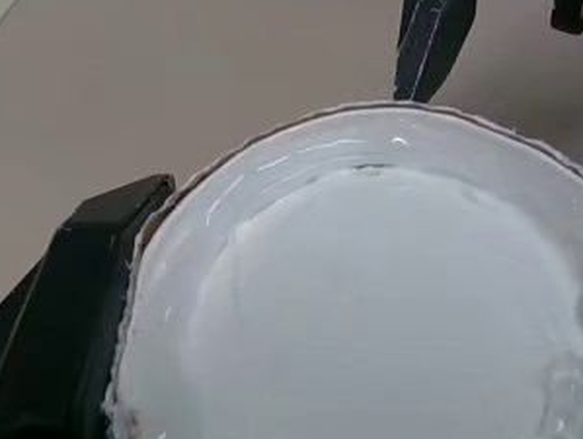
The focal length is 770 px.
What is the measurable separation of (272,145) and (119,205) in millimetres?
17

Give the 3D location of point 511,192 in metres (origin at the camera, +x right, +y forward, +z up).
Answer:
(0.020, 0.071, 0.003)

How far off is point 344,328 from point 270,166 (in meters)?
0.018

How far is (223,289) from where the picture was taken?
67 millimetres

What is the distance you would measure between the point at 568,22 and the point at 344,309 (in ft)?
0.552

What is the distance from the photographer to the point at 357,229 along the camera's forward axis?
0.069 meters

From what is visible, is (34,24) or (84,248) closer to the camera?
(84,248)

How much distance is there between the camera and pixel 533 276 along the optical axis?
0.066 m

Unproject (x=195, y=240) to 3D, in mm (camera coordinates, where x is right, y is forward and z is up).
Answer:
(-8, 69, -2)

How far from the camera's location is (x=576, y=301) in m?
0.065

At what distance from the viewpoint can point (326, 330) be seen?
6.4 centimetres

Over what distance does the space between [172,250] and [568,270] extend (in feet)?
0.112

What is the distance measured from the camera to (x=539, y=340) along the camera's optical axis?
63 mm

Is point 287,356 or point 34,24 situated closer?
point 287,356

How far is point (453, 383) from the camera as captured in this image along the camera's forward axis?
0.203ft

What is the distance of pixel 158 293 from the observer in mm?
67

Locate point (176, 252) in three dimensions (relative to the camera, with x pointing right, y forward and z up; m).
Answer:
(-0.010, 0.069, -0.003)

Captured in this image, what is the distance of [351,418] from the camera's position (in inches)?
2.39

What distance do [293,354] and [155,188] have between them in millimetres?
26
